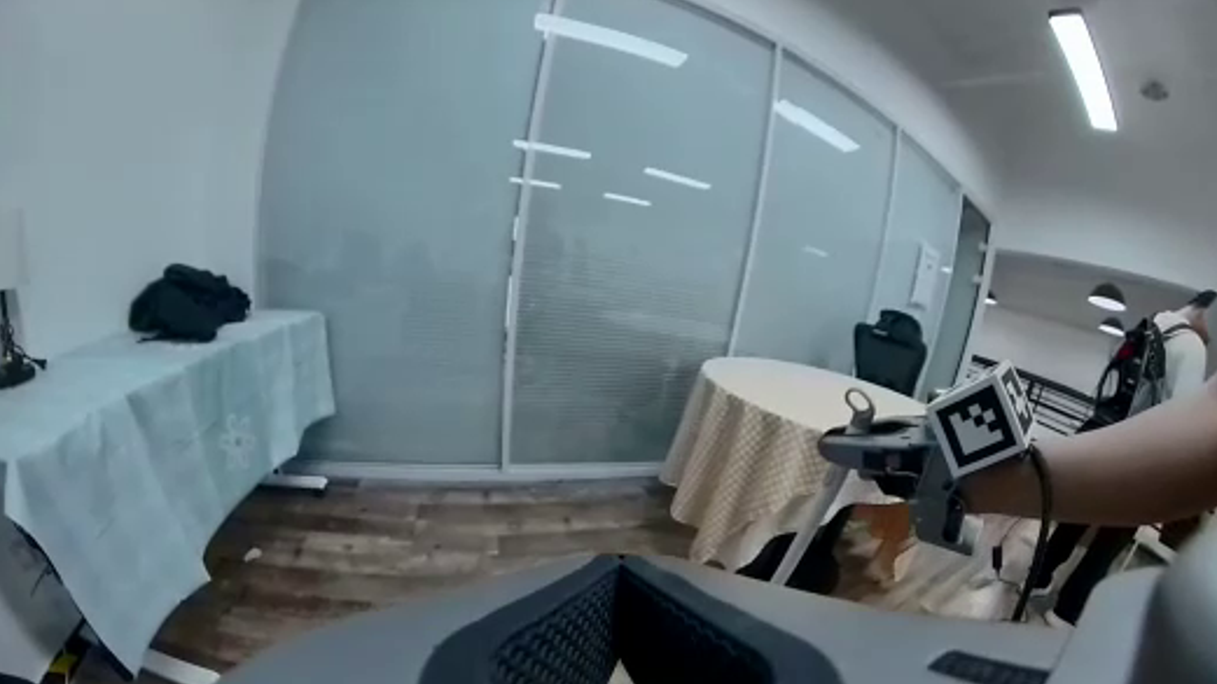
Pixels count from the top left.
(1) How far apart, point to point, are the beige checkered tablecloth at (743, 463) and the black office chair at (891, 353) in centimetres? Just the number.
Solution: 136.9
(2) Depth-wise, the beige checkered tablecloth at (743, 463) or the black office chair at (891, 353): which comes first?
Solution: beige checkered tablecloth
